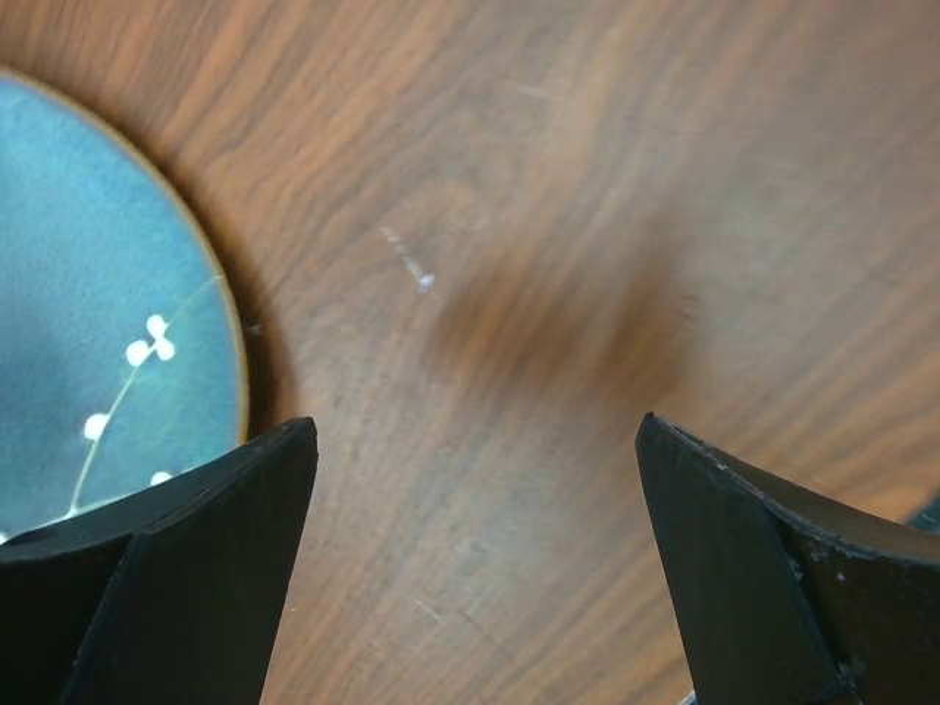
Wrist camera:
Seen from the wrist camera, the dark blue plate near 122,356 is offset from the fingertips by 0.132 m left.
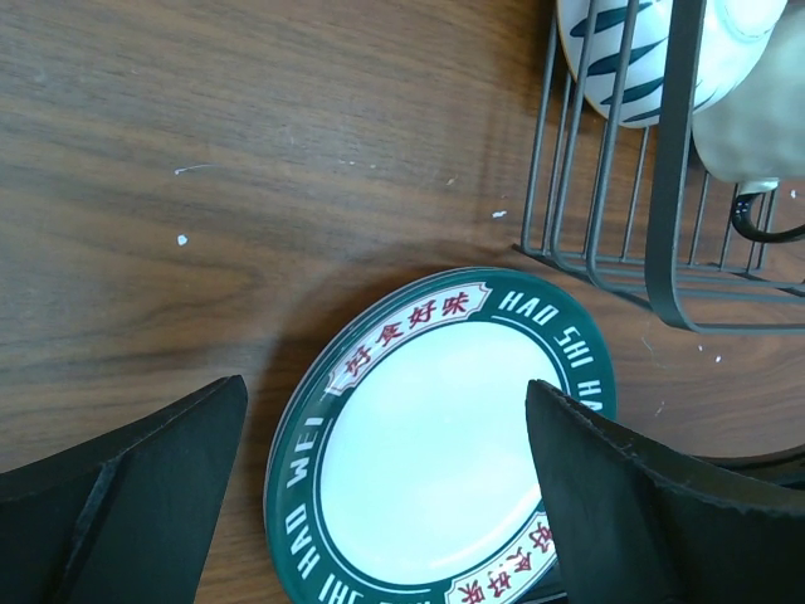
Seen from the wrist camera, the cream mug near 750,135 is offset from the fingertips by 0.182 m right.
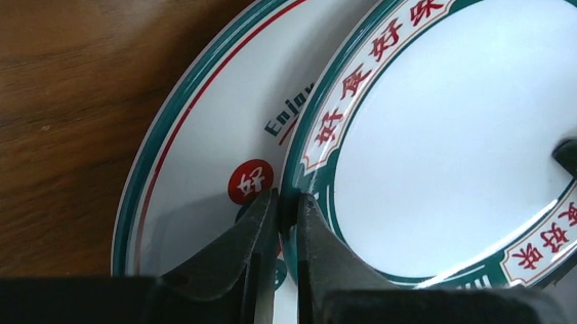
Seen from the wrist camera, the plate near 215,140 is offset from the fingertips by 0.021 m left.
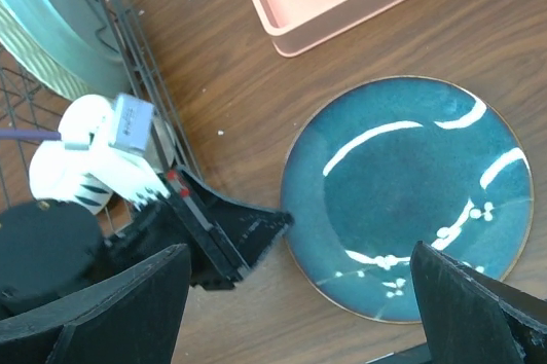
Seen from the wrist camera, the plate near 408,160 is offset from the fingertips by 0.097 m right.
